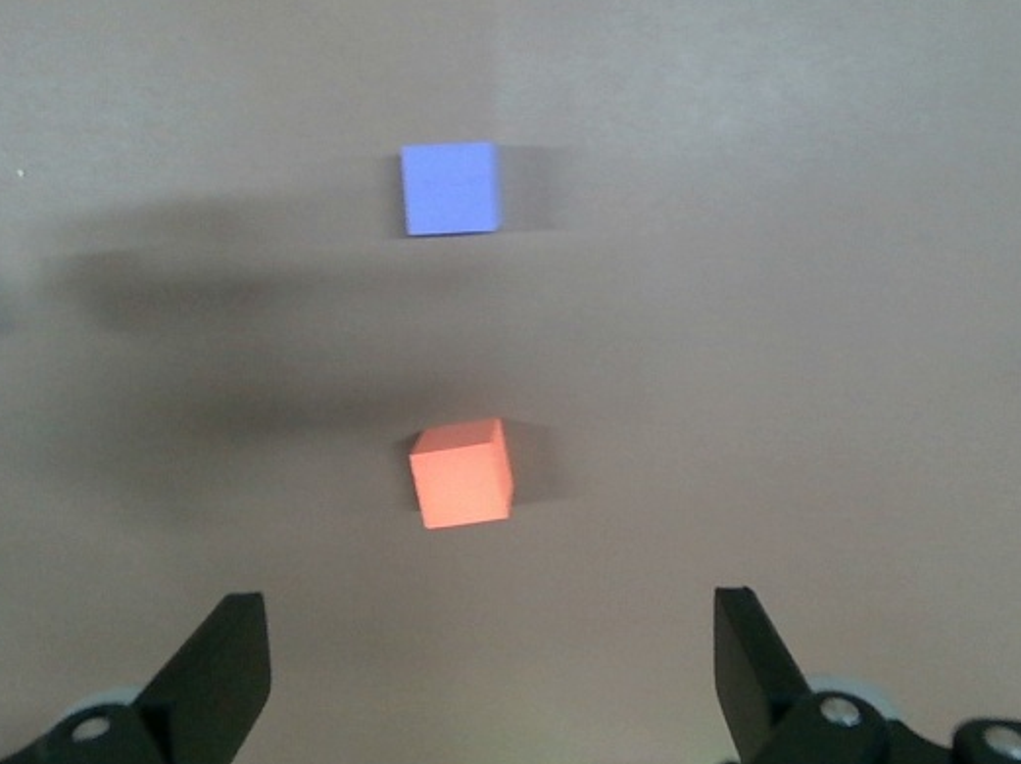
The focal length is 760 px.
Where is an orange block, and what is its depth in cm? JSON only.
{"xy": [461, 475], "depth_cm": 55.8}
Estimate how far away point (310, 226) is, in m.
0.579
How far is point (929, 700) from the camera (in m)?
0.651
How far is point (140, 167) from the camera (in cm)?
57.3
